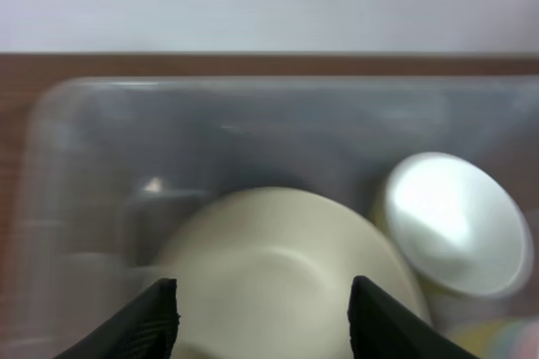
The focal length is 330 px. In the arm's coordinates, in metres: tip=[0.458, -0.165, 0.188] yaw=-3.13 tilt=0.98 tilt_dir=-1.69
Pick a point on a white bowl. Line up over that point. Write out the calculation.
White bowl: pixel (456, 224)
Going straight down, the gripper lands at: (210, 336)
Error right in the picture ≈ 0.192 m
Error up in the picture ≈ 0.082 m
Picture right, in the arm's axes = (cos(yaw), sin(yaw)) = (cos(-3.13), sin(-3.13)) = (-1.000, -0.012)
Picture up, in the arm's axes = (-sin(yaw), cos(yaw)) = (0.012, -1.000)
Move = error right × picture right + error up × picture up = 0.192 × (-1.000, -0.012) + 0.082 × (0.012, -1.000) = (-0.191, -0.084) m
Target = tip + move = (0.458, -0.165) + (-0.191, -0.084) = (0.267, -0.249) m
Distance to move = √((-0.191)² + (-0.084)²) = 0.209 m
Lined up before moving (within 0.02 m)? 0.209 ≥ 0.02, so no
